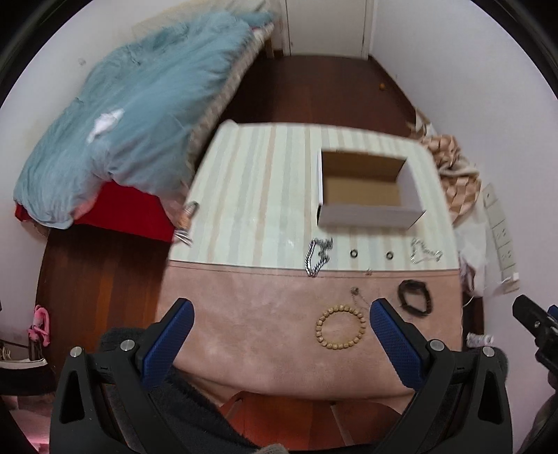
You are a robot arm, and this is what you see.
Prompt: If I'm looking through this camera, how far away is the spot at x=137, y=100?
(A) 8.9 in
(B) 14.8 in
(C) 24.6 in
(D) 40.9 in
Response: (B)

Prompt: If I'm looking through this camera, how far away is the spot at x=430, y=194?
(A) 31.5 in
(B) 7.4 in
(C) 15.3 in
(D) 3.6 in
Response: (C)

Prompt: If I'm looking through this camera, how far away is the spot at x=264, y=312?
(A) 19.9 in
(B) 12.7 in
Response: (B)

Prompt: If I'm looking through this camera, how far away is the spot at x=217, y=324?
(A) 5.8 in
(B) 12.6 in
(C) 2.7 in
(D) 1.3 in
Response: (B)

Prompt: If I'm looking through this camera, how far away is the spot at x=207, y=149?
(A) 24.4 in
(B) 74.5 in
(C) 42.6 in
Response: (A)

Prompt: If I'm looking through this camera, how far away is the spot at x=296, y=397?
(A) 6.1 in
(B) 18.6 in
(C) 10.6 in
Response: (C)

